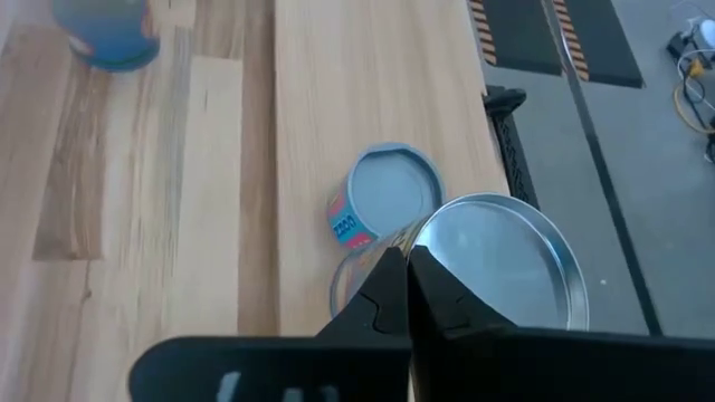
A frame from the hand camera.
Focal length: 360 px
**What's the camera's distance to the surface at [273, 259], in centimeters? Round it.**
28 centimeters

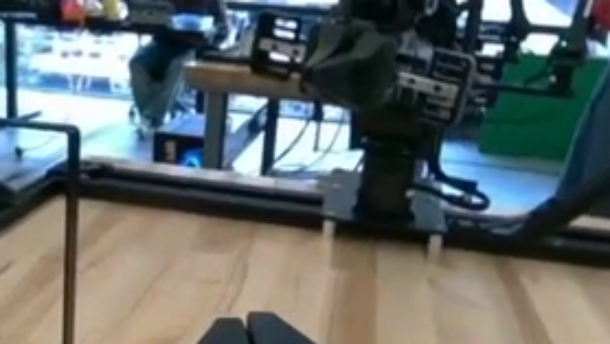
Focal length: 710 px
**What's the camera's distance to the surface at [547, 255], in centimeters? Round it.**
75 centimeters

